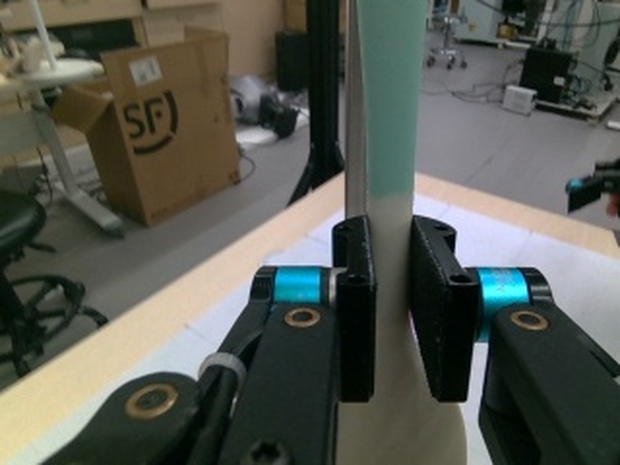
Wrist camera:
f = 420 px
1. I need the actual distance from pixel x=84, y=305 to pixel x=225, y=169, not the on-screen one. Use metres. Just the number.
0.88
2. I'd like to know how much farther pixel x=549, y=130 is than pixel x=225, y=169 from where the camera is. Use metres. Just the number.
0.80
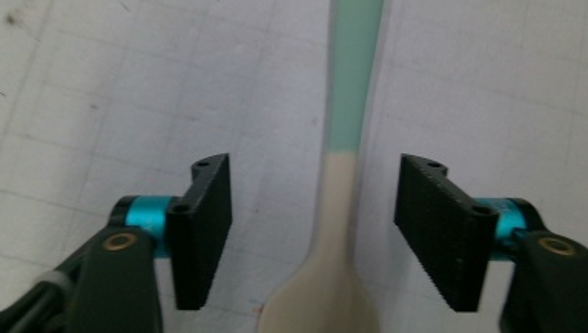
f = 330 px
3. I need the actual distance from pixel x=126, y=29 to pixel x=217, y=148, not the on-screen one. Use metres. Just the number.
0.05
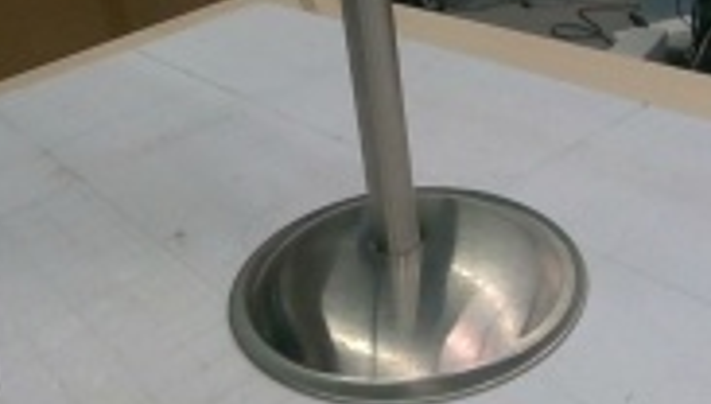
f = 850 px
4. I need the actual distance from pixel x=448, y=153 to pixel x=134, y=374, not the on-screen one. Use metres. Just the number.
0.21
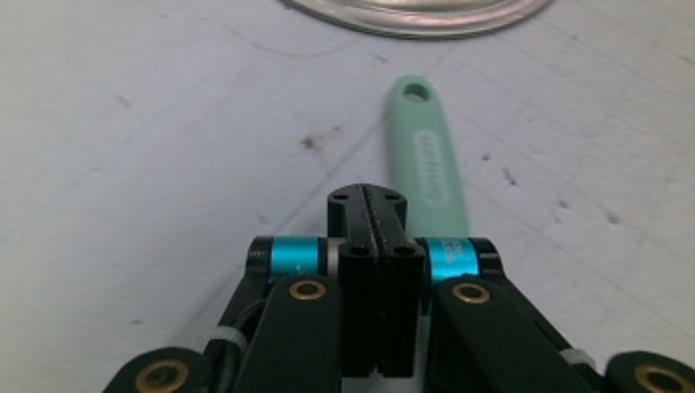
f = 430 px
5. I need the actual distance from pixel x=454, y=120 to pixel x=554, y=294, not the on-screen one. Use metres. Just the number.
0.06
